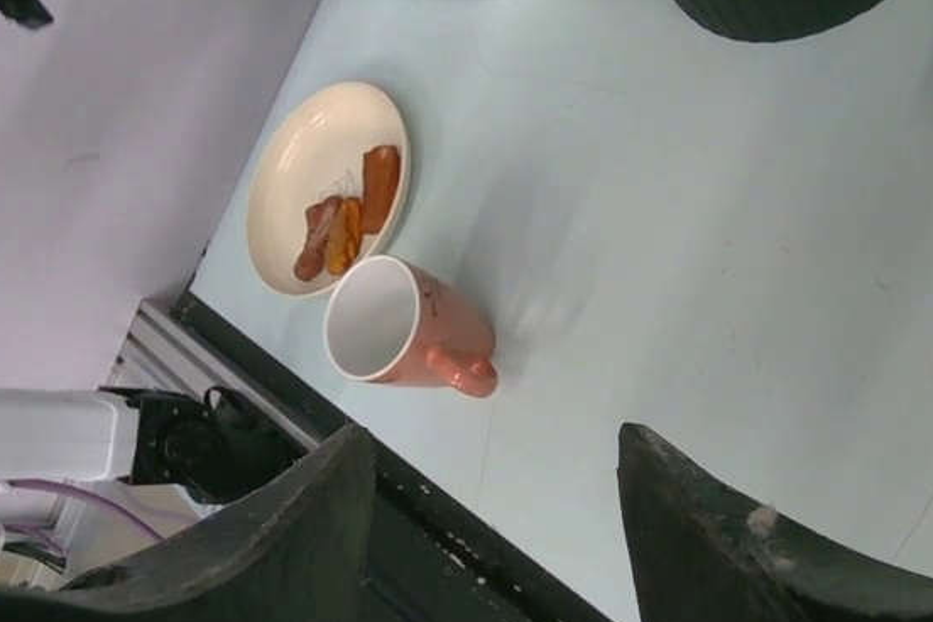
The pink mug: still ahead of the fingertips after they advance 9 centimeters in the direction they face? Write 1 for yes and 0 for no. 1
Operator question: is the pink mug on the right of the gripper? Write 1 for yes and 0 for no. 0
